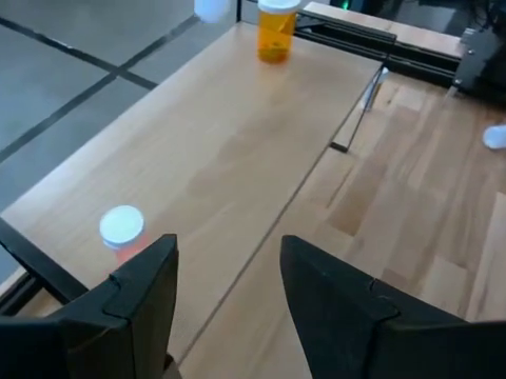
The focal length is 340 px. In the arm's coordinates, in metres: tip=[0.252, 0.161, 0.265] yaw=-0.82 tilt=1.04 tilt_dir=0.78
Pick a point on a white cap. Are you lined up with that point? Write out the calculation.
White cap: pixel (121, 224)
Where the gripper would land, going straight down: (232, 359)
Error right in the picture ≈ -0.064 m
Error up in the picture ≈ 0.059 m
Picture right, in the arm's axes = (cos(yaw), sin(yaw)) = (cos(-0.82), sin(-0.82)) = (0.682, -0.731)
Picture up, in the arm's axes = (-sin(yaw), cos(yaw)) = (0.731, 0.682)
Move = error right × picture right + error up × picture up = -0.064 × (0.682, -0.731) + 0.059 × (0.731, 0.682) = (-0.001, 0.087) m
Target = tip + move = (0.252, 0.161) + (-0.001, 0.087) = (0.251, 0.248) m
Length of the move = √((-0.001)² + 0.087²) = 0.087 m
Lined up (within 0.02 m)? 0.087 ≥ 0.02, so no
